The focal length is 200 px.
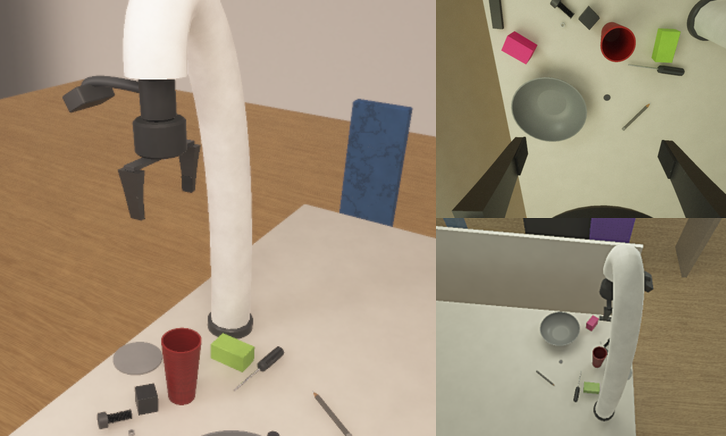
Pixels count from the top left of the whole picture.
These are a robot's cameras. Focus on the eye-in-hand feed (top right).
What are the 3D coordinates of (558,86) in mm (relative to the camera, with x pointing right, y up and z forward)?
(-60, 58, 534)

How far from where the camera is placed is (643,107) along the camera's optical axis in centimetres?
57.1

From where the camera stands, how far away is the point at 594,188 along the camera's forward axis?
2.490 feet

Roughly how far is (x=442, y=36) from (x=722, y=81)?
2.724 feet

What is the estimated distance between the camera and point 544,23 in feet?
1.504

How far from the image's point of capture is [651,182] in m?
0.737

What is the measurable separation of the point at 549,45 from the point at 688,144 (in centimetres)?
52.0

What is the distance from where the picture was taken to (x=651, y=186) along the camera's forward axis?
748mm

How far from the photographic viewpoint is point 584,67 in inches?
20.15

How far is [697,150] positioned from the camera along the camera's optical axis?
65.2cm

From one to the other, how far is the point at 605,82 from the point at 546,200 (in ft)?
1.806

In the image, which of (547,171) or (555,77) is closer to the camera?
(555,77)

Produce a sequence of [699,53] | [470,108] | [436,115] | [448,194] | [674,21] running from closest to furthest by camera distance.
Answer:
[674,21] < [699,53] < [436,115] < [448,194] < [470,108]

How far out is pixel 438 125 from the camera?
628mm

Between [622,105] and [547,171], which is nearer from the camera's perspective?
[622,105]

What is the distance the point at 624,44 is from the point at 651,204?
2.194 feet

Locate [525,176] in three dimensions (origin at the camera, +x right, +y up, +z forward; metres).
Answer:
(-0.203, -0.242, 0.728)
